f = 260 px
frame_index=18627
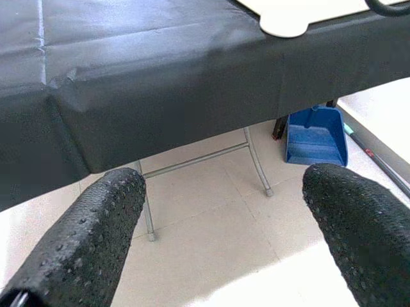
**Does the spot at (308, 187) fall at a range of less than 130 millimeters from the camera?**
yes

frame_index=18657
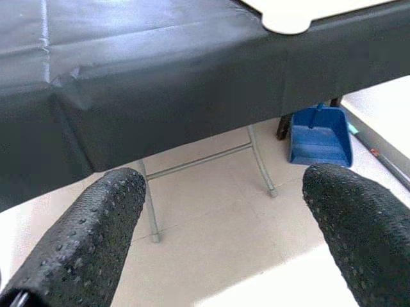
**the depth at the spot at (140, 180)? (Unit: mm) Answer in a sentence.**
The spot at (140, 180) sits about 97 millimeters away.

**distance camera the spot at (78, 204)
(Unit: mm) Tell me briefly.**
Approximately 69 millimeters.

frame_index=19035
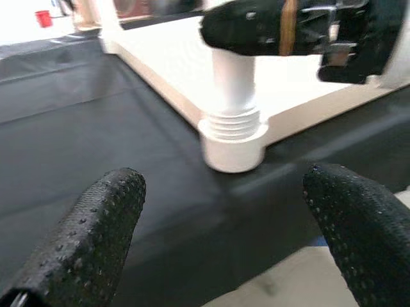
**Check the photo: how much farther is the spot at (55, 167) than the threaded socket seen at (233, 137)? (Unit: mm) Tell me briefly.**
About 49 millimeters.

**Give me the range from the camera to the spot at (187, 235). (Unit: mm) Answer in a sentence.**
The camera is 168 millimeters from the spot at (187, 235).

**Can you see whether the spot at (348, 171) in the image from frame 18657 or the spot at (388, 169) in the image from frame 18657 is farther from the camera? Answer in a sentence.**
The spot at (388, 169) in the image from frame 18657, it's more distant.

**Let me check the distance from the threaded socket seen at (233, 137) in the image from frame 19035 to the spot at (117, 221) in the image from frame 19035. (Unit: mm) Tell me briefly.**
117 millimeters

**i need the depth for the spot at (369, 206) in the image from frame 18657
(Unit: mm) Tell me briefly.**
68 millimeters.

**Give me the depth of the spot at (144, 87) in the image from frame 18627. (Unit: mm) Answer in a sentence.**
The spot at (144, 87) in the image from frame 18627 sits about 244 millimeters away.

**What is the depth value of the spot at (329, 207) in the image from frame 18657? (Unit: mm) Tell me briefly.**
84 millimeters, roughly.

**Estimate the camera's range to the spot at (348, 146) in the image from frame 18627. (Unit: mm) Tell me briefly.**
1158 millimeters.

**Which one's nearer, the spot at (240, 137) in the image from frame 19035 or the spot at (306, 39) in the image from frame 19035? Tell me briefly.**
The spot at (306, 39) in the image from frame 19035.

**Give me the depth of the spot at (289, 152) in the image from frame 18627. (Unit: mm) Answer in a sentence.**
The depth is 1039 millimeters.

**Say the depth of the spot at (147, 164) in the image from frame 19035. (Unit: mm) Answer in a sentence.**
Its depth is about 217 millimeters.

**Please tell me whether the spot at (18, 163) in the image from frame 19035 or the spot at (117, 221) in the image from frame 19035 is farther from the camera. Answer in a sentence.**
The spot at (18, 163) in the image from frame 19035 is farther.

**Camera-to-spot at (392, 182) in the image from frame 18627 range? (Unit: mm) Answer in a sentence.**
It's roughly 1029 millimeters from the lens.

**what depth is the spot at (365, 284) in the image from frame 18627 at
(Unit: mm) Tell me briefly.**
About 66 millimeters from the camera.

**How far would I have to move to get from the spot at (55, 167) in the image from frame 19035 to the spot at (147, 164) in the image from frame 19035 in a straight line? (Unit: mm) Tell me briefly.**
83 millimeters

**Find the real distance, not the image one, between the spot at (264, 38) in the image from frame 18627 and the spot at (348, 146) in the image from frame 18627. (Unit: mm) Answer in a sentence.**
My estimate is 1062 millimeters.

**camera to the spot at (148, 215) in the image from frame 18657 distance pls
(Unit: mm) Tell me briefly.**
About 889 millimeters from the camera.

